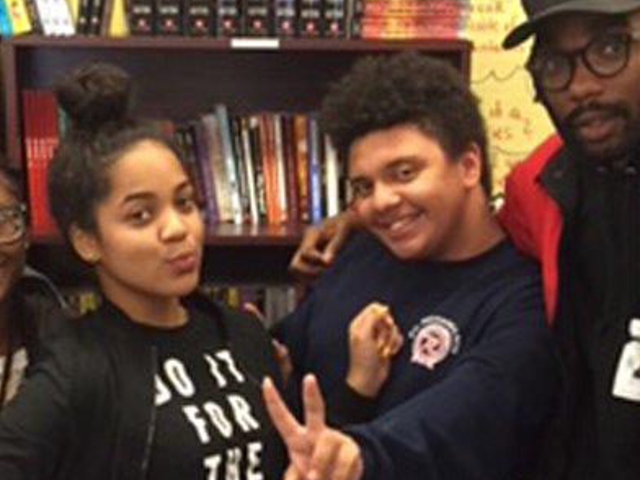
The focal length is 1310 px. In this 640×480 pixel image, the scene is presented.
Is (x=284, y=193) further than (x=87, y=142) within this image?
Yes

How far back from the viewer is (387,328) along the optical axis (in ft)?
5.40

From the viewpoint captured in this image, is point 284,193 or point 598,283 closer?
point 598,283

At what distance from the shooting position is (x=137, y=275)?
1531 millimetres

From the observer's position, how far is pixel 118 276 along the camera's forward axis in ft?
5.08

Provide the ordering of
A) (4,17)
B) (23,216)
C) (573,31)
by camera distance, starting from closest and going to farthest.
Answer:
(573,31), (23,216), (4,17)

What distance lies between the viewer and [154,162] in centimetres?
156

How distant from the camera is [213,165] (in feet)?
9.14

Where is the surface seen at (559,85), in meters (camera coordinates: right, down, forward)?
(0.28, -0.18, 1.54)

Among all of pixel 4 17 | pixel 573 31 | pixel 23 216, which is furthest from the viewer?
pixel 4 17

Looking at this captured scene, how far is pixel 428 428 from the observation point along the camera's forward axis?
5.10ft

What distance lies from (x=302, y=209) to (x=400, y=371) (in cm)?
118

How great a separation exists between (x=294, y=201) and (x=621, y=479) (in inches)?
49.9

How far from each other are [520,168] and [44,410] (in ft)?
2.59

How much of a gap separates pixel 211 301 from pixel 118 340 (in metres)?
0.19

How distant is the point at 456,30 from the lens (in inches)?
110

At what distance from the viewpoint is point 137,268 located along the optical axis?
153 cm

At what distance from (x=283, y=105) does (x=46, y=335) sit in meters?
1.49

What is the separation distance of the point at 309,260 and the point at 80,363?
2.23 feet

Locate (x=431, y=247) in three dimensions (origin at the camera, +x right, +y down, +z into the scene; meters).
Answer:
(0.14, 0.01, 1.68)

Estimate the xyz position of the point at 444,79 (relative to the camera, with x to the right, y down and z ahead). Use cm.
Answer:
(16, -21, 171)

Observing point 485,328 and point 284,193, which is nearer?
point 485,328

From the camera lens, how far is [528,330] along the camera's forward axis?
65.4 inches
